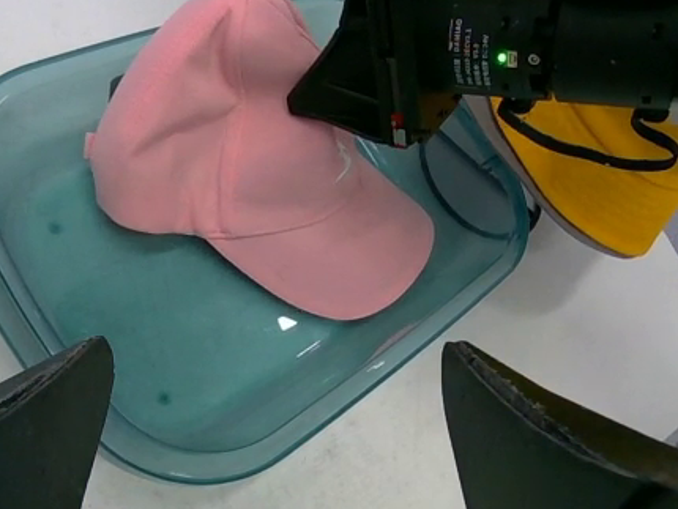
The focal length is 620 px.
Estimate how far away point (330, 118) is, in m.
0.36
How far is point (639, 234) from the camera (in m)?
0.44
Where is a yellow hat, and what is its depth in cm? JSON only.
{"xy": [620, 208], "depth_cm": 42.5}
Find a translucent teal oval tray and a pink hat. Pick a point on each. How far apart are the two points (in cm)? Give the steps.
Translucent teal oval tray: pixel (230, 375), depth ≈ 40.6 cm
Pink hat: pixel (199, 150), depth ≈ 37.5 cm
Offset in the image plane ≈ 14.2 cm
Depth offset = 40.6 - 37.5 = 3.1 cm
Total distance = √(offset in the image plane² + depth offset²) = √(14.2² + 3.1²) = 14.5 cm
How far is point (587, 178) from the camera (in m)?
0.42
